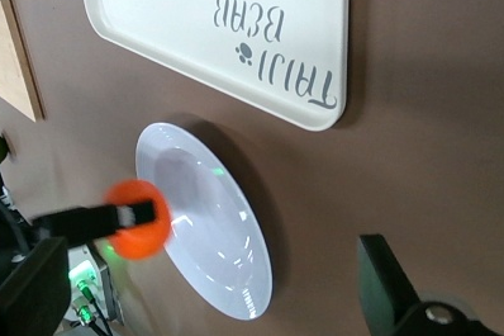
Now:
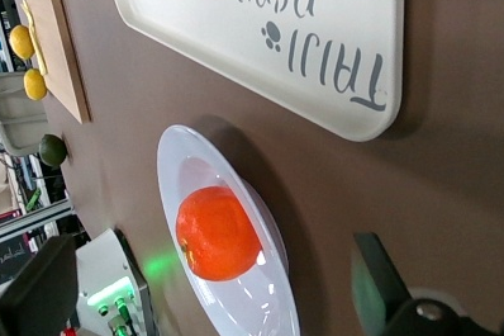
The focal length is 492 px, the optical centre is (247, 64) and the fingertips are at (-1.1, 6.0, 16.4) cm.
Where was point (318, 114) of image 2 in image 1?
[283, 112]
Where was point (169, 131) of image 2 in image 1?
[150, 128]
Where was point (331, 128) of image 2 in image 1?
[293, 121]
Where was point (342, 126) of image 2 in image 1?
[302, 120]
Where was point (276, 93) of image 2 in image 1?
[248, 96]
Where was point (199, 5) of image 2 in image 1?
[177, 25]
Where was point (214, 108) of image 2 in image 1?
[187, 106]
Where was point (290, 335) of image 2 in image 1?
[265, 278]
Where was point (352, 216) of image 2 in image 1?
[310, 184]
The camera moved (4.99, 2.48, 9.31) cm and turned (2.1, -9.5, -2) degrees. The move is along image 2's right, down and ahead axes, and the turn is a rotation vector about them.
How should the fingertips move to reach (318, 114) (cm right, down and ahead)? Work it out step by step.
In image 1: (283, 112)
Lens distortion: small
Without the rotation = (283, 112) rotated by (-2.1, 9.5, 2) degrees = (365, 135)
Shift in x = 365 - 318 = 47 px
Pixels from centre = 365 - 247 = 118 px
Depth = (focal length * move right - pixels from centre * move ahead) / shift = (492 * 4.99 - 118 * 9.31) / 47 = (2455.08 - 1098.58) / 47 = 1356.5 / 47 = 28.9 cm
Right of the camera = (x - centre x) * depth / focal length = (318 - 247) * 28.9 / 492 = 4.2 cm
Down from the camera = (y - centre y) * depth / focal length = (114 - 64) * 28.9 / 492 = 2.9 cm
Offset = (right, down, depth) - fingertips = (4.2, 2.9, 28.9) - (-1.1, 6.0, 16.4) = (5.3, -3.1, 12.5) cm
Between the fingers? no
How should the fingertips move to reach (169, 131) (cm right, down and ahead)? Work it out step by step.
In image 1: (150, 128)
Lens distortion: small
Without the rotation = (150, 128) rotated by (-2.1, 9.5, 2) degrees = (230, 143)
Shift in x = 230 - 169 = 61 px
Pixels from centre = 230 - 247 = -17 px
Depth = (focal length * move right - pixels from centre * move ahead) / shift = (492 * 4.99 - (-17) * 9.31) / 61 = (2455.08 - (-158.27)) / 61 = 2613.35 / 61 = 42.8 cm
Right of the camera = (x - centre x) * depth / focal length = (169 - 247) * 42.8 / 492 = -6.8 cm
Down from the camera = (y - centre y) * depth / focal length = (131 - 64) * 42.8 / 492 = 5.8 cm
Offset = (right, down, depth) - fingertips = (-6.8, 5.8, 42.8) - (-1.1, 6.0, 16.4) = (-5.7, -0.2, 26.4) cm
Between the fingers? no
